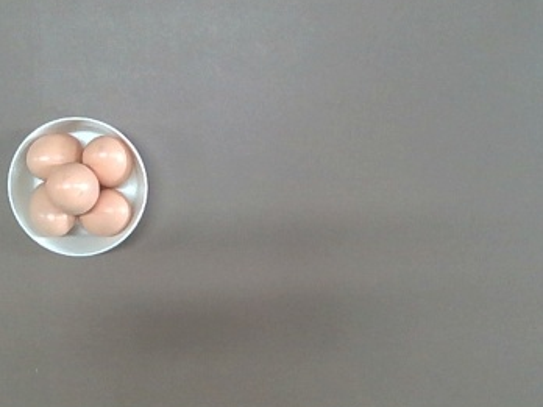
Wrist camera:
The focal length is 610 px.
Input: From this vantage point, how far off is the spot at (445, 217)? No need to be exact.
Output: Approx. 0.59 metres.
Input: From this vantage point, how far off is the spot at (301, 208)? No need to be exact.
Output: Approx. 0.57 metres.
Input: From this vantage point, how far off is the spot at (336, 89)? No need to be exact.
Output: Approx. 0.56 metres.
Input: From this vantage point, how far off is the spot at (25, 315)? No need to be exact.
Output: Approx. 0.55 metres.
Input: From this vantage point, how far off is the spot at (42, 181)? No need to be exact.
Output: Approx. 0.51 metres.
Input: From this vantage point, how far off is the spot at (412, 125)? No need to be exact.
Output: Approx. 0.58 metres.
